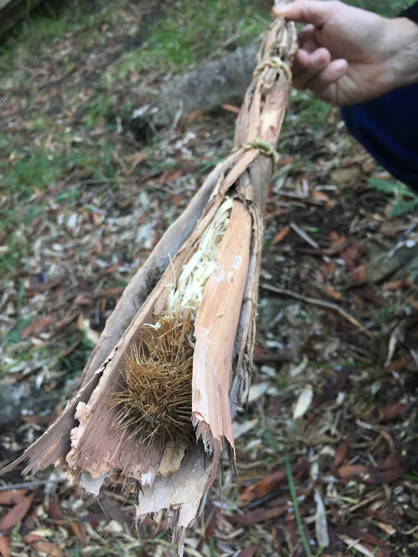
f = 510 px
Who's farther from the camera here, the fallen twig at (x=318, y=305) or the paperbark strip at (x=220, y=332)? Of the fallen twig at (x=318, y=305) and the paperbark strip at (x=220, y=332), the camera is farther from the fallen twig.
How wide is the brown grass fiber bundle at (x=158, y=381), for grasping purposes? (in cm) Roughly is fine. The brown grass fiber bundle at (x=158, y=381) has a width of 5 cm.
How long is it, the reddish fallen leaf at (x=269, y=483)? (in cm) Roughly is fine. Measured end to end, the reddish fallen leaf at (x=269, y=483) is approximately 9 cm.
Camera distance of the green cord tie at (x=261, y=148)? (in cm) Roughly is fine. The green cord tie at (x=261, y=148) appears at a camera distance of 54 cm.
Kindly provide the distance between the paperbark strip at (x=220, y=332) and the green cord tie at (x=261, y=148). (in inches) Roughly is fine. Straight-line distance, the paperbark strip at (x=220, y=332) to the green cord tie at (x=261, y=148): 9 in.
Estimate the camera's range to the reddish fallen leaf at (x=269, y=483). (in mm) The reddish fallen leaf at (x=269, y=483) has a depth from the camera of 606 mm.
